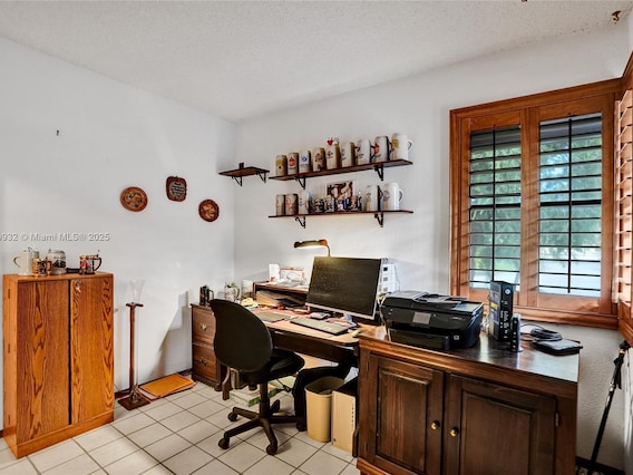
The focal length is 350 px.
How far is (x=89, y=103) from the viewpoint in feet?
8.98

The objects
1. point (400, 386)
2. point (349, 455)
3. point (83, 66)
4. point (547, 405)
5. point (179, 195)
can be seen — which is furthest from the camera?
point (179, 195)

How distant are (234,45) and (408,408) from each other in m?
2.40

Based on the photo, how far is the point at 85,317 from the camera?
241 cm

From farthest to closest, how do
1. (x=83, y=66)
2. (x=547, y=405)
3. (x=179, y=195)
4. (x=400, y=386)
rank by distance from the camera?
(x=179, y=195) → (x=83, y=66) → (x=400, y=386) → (x=547, y=405)

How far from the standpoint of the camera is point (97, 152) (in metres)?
2.79

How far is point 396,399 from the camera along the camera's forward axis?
1.78m

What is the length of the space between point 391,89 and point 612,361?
7.54 feet

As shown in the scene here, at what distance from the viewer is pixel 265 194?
11.7ft

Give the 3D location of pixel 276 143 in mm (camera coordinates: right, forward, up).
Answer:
(-392, 3463, 939)

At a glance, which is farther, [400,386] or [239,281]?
[239,281]

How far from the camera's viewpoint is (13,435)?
214cm

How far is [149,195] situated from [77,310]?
3.80 ft

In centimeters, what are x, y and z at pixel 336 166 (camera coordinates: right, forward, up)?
(16, 286, 58)

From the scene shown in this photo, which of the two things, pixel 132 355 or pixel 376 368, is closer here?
pixel 376 368

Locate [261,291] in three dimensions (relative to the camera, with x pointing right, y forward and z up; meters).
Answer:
(-0.50, 3.18, -0.49)

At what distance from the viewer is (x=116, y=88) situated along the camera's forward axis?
9.46ft

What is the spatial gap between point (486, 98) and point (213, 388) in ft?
10.4

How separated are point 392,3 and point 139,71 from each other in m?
1.97

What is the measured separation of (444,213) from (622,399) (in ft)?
4.77

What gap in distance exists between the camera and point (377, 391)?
1.86 m

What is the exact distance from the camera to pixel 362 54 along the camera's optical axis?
2344 mm

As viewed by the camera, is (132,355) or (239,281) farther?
(239,281)
